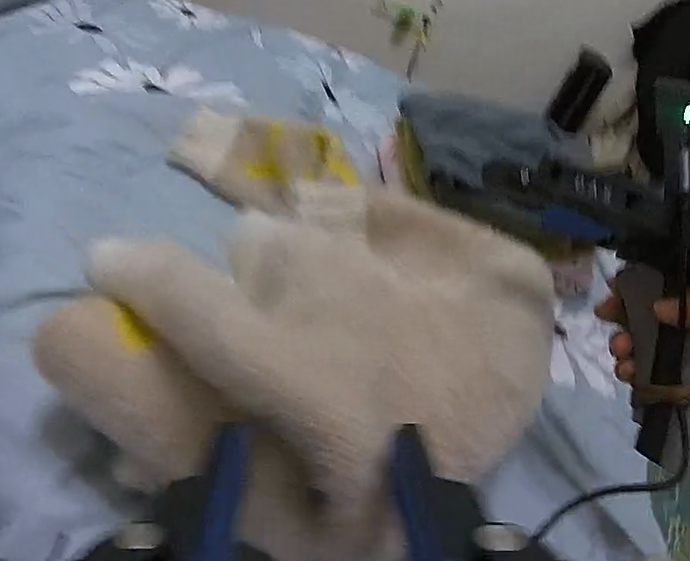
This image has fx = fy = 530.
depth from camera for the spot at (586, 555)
0.371 m.
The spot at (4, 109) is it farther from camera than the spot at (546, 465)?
Yes.
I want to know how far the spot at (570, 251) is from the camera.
0.614 m.
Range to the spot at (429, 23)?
1.808 m.
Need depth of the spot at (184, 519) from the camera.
0.084 m.
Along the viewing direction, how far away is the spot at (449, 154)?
0.532 m.
